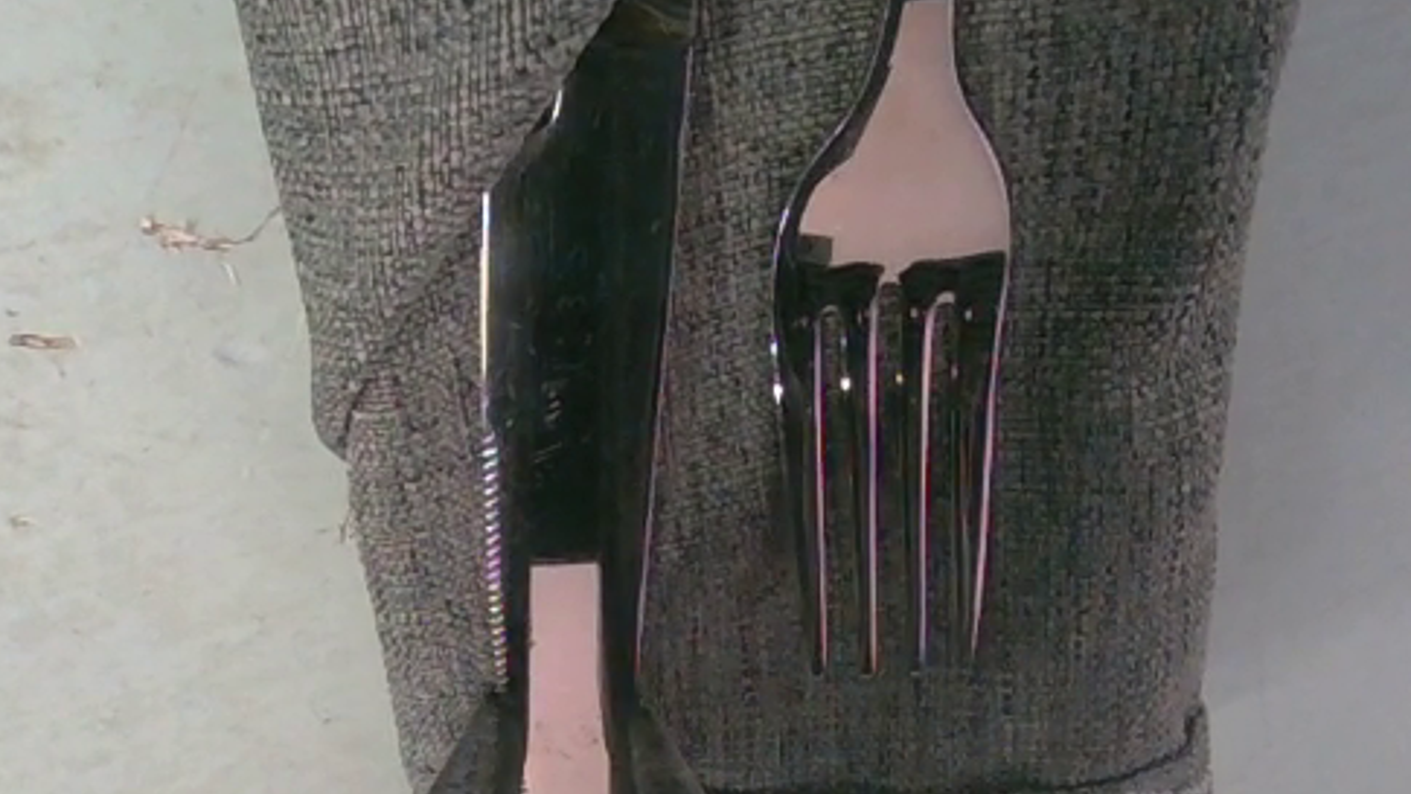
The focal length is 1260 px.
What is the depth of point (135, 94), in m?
0.115
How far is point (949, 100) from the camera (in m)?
0.108
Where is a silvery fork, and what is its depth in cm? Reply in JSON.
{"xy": [891, 231], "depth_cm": 11.4}
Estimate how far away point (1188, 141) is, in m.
0.109
